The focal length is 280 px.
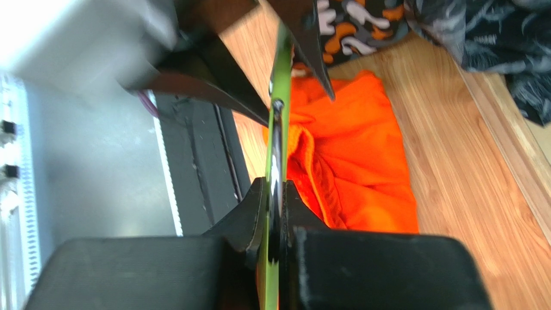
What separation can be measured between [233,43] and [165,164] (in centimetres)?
26.4

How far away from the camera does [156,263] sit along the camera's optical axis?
0.03m

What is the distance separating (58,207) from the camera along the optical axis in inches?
23.17

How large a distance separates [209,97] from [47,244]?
0.64 meters

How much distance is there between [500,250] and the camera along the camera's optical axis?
1.194ft

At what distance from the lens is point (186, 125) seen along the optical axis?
526 millimetres

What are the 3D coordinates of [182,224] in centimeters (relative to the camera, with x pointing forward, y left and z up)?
(49.8, 16.1, -12.6)

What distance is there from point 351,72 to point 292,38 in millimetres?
336

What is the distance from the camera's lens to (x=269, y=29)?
0.51m

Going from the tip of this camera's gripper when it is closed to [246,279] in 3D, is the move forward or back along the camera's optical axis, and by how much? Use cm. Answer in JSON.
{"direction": "back", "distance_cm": 9.5}

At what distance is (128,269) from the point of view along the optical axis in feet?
0.10

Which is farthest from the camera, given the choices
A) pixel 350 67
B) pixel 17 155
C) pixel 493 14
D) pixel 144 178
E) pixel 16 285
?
pixel 17 155

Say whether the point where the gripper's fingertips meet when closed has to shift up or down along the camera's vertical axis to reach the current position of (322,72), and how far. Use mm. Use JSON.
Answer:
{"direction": "up", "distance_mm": 69}

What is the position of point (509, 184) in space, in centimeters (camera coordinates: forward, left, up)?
(37.2, -32.2, -4.1)

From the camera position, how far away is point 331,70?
1.524 feet

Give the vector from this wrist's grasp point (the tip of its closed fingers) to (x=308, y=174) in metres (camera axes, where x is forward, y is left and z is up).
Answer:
(0.257, -0.053, -0.013)

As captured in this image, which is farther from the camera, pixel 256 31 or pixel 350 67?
pixel 256 31

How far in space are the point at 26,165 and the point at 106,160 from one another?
232 millimetres

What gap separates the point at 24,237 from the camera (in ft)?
1.97

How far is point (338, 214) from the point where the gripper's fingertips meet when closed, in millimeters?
279

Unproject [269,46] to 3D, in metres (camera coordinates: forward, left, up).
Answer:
(0.506, 0.004, 0.196)

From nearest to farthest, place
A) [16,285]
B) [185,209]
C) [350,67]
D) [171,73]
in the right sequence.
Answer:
1. [171,73]
2. [350,67]
3. [185,209]
4. [16,285]

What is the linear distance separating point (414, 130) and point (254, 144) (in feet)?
0.84

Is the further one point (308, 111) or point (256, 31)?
point (256, 31)

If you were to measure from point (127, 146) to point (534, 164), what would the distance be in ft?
2.13

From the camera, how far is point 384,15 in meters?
0.31

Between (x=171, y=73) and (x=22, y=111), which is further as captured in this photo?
(x=22, y=111)
